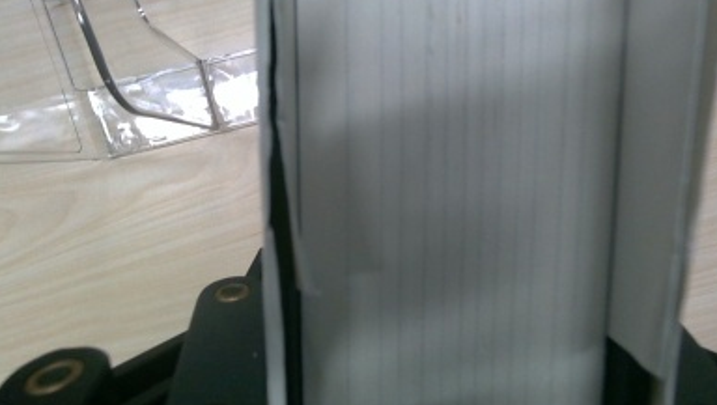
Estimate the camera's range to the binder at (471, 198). 5.9 centimeters
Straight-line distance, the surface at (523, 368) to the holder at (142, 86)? 27.3 centimeters
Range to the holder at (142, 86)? 25.8 centimeters
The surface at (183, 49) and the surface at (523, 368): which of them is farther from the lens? the surface at (183, 49)
